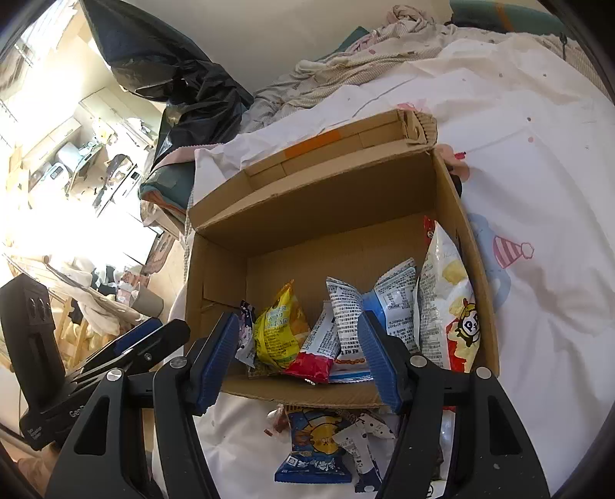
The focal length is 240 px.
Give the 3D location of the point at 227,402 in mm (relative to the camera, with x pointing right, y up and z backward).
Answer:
(-98, -206, -274)

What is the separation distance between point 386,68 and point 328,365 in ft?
2.643

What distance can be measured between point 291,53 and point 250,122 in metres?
0.830

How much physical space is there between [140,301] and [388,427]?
1.760 m

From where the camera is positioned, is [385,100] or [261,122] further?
[261,122]

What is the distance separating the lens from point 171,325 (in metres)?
0.138

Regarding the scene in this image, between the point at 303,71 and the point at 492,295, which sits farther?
the point at 303,71

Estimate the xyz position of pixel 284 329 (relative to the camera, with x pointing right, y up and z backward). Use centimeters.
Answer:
(-1.3, -7.3, -22.5)

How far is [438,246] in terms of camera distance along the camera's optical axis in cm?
13.9

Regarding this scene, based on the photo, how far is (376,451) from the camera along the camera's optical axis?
0.153 m

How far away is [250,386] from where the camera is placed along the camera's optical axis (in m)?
0.206

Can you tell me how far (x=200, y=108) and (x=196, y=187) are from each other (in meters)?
0.382

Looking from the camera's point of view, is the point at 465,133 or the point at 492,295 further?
the point at 465,133

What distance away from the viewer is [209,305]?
10.63 inches

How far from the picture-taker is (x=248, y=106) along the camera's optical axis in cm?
113.6

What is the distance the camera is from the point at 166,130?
2.448 feet

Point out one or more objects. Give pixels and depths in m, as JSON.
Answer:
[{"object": "white chip bag", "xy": [448, 303], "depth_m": 0.129}, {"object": "yellow packet", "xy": [279, 330], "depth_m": 0.221}, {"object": "blue cartoon packet", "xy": [313, 445], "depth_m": 0.169}, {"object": "open cardboard box", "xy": [323, 200], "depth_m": 0.230}]

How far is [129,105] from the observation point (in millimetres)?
2152
